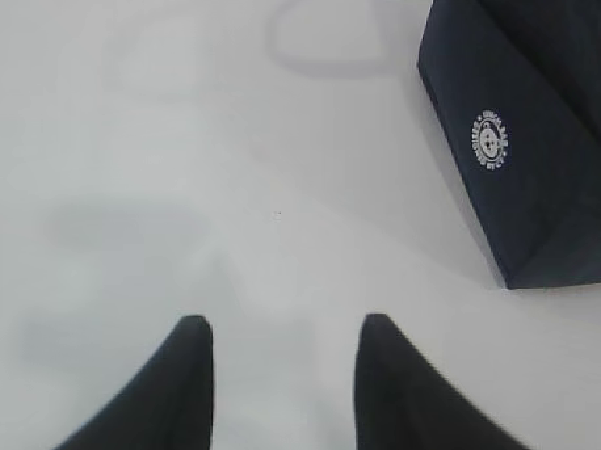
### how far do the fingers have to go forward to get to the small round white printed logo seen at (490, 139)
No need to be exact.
About 0.26 m, forward only.

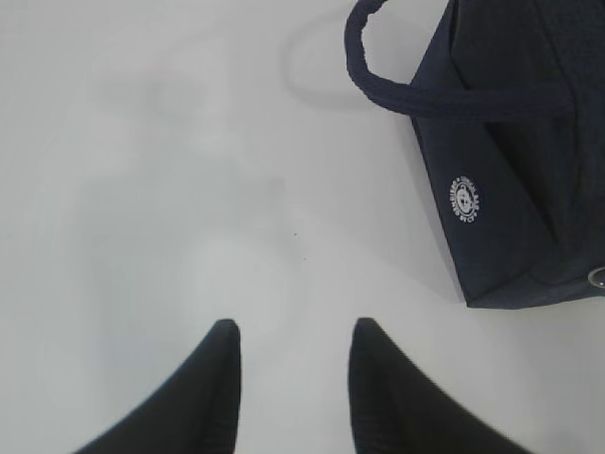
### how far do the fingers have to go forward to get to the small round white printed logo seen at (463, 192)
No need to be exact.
About 0.25 m, forward only.

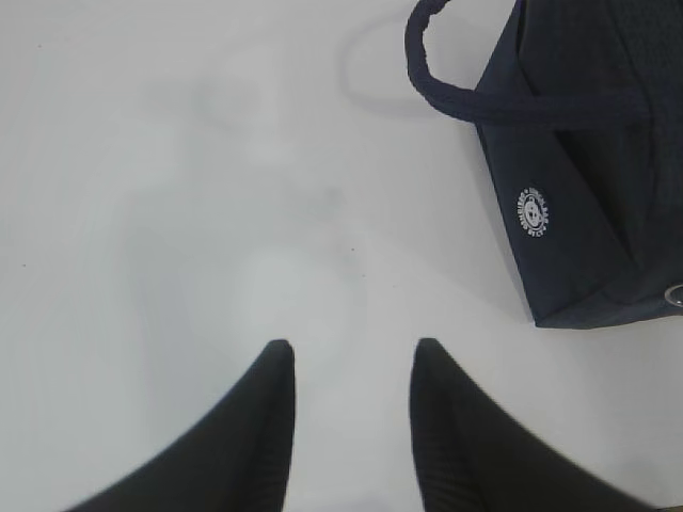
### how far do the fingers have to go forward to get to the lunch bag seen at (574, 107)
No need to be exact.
About 0.15 m, forward only.

